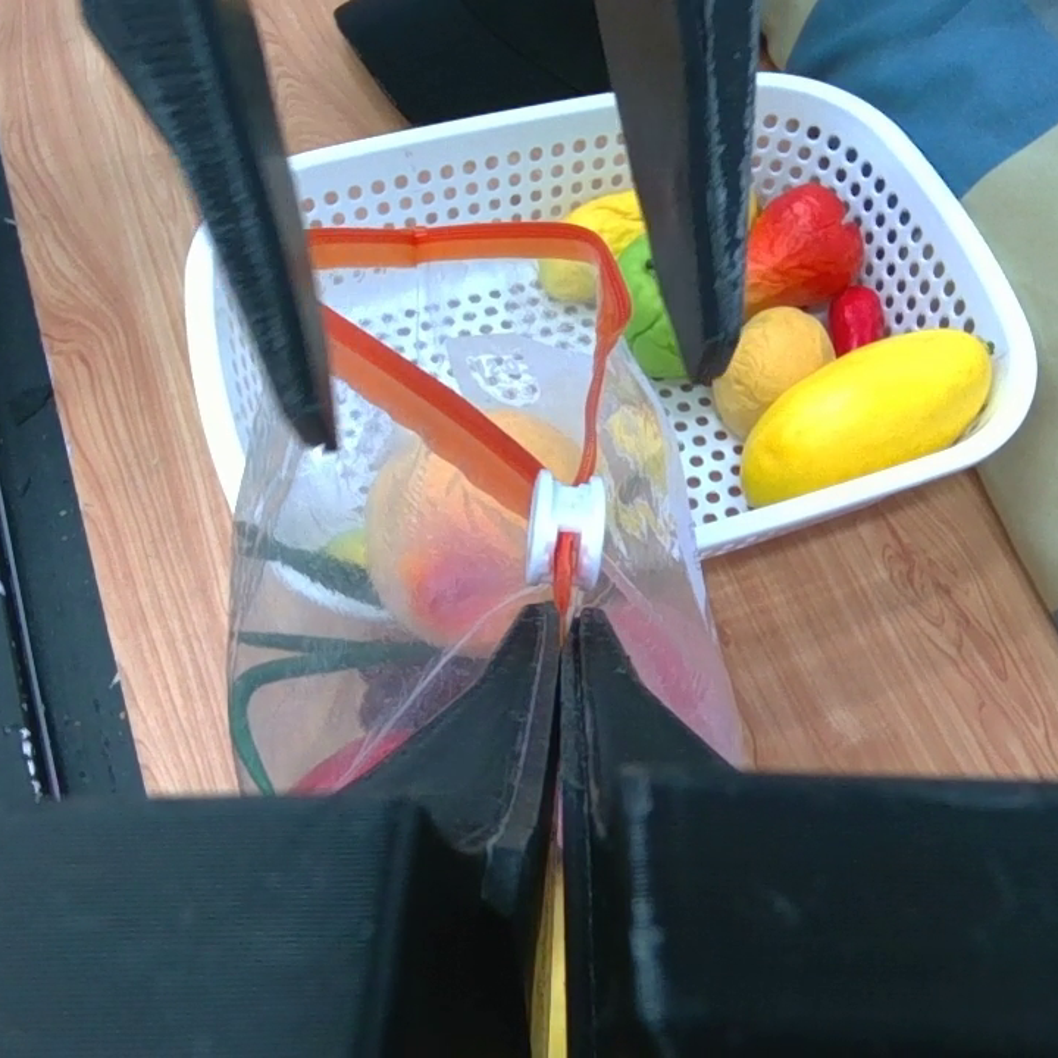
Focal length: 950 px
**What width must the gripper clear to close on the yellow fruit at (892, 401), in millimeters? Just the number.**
52

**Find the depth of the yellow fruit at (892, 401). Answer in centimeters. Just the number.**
39.7

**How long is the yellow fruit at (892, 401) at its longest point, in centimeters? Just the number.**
11.0

